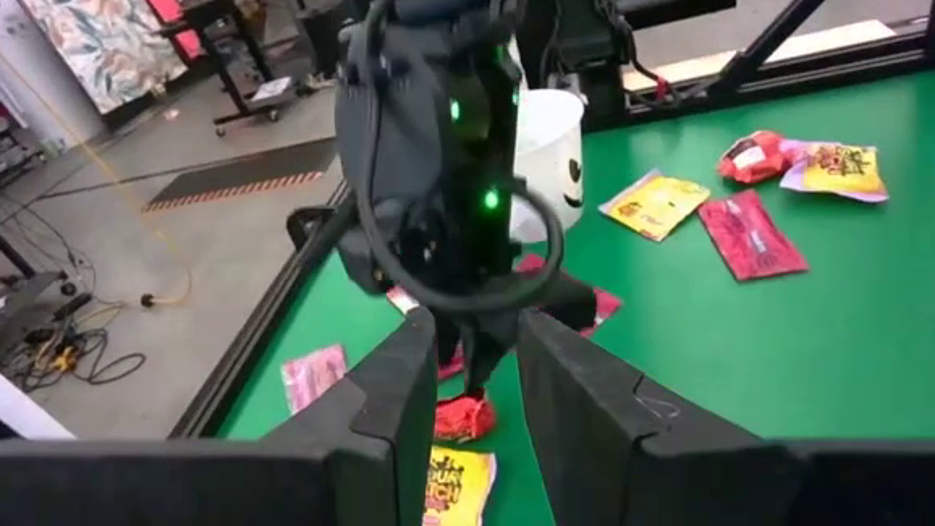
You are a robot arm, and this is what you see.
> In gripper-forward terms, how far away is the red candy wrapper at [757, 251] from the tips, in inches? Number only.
12.5
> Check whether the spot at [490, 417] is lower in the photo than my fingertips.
yes
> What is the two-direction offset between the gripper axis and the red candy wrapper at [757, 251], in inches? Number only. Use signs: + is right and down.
10.5, 4.1
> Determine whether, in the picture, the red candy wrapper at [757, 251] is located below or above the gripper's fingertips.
above
